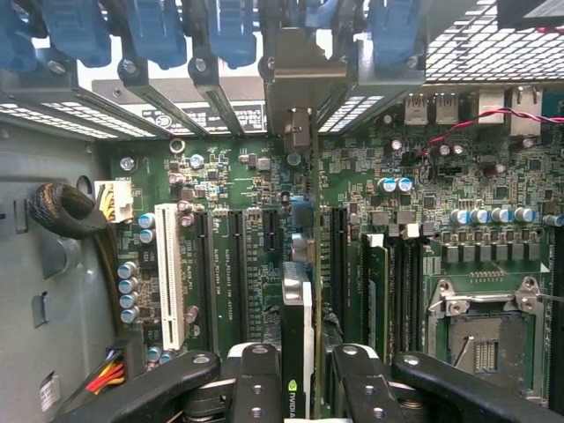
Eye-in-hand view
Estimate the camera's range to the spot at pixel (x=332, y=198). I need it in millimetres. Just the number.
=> 213
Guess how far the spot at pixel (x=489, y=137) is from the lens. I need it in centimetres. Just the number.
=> 21.0
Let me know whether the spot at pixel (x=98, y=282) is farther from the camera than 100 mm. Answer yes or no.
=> yes
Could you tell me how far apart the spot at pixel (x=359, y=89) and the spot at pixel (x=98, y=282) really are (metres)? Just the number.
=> 0.181
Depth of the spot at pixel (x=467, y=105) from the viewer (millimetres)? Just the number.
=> 193
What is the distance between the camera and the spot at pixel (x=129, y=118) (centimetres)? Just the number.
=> 14.7
